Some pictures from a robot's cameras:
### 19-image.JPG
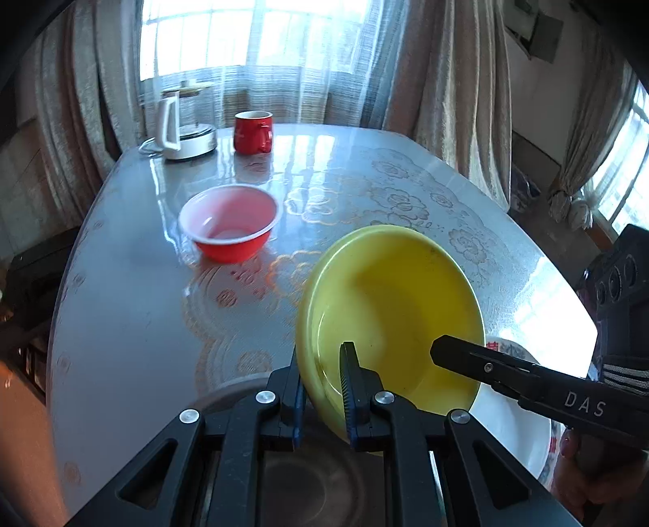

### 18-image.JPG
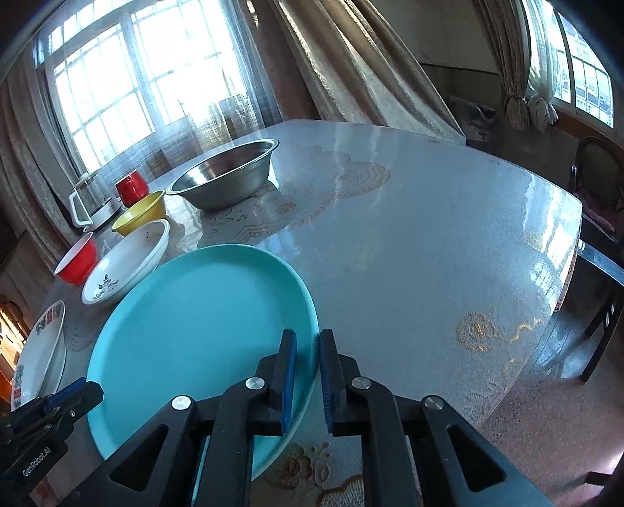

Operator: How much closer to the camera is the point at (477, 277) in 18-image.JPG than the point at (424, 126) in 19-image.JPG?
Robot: 72.9 cm
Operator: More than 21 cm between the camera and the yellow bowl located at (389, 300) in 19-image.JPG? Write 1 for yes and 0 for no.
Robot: 0
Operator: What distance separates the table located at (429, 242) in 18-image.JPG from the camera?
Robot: Approximately 17.2 cm
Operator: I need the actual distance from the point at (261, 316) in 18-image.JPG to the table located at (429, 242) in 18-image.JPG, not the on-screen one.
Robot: Approximately 13.8 cm
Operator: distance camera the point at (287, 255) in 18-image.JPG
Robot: Approximately 19.9 cm
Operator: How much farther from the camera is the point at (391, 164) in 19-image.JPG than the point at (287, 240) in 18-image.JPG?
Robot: 34.8 cm
